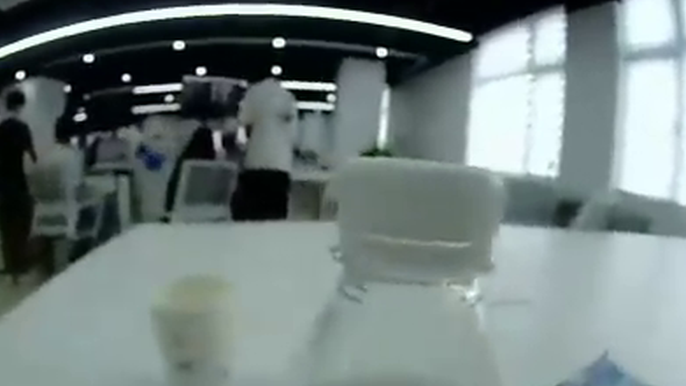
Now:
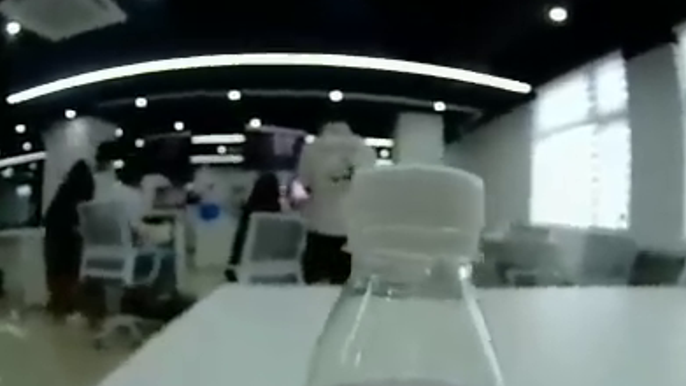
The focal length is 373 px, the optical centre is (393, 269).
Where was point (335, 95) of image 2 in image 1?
[278, 42]
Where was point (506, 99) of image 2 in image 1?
[448, 46]
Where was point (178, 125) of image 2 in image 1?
[125, 77]
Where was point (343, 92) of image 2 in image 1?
[285, 39]
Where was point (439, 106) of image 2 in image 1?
[381, 52]
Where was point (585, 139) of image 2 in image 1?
[521, 88]
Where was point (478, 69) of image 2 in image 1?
[421, 18]
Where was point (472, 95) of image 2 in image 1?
[414, 42]
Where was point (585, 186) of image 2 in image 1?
[519, 133]
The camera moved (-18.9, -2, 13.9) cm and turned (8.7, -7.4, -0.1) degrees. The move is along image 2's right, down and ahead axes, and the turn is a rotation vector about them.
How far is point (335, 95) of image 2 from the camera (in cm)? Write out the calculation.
In image 1: (278, 42)
Lens distortion: too large to triangulate
Estimated depth ≈ 484.9 cm
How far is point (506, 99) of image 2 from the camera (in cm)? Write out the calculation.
In image 1: (448, 46)
Lens distortion: too large to triangulate
Estimated depth ≈ 488.9 cm
